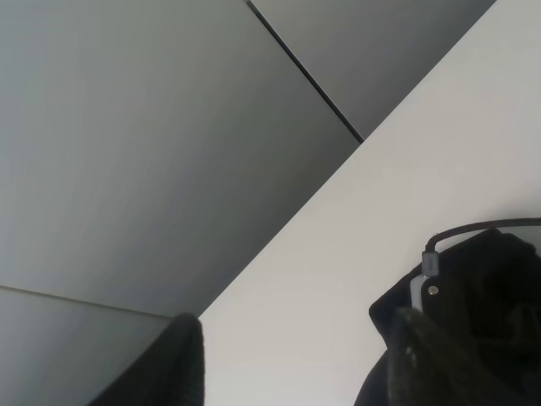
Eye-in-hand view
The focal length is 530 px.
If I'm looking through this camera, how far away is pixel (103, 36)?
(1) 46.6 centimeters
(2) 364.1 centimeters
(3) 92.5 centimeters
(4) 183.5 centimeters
(1) 46.6 centimeters
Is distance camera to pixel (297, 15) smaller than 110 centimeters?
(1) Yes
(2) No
(1) Yes
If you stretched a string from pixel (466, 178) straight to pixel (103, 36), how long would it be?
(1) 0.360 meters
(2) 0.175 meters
(1) 0.360 meters
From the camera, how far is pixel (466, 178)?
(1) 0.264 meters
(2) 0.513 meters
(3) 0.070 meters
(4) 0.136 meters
(2) 0.513 meters
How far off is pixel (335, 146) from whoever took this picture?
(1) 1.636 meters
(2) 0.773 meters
(2) 0.773 meters
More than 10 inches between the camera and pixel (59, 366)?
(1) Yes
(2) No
(1) Yes
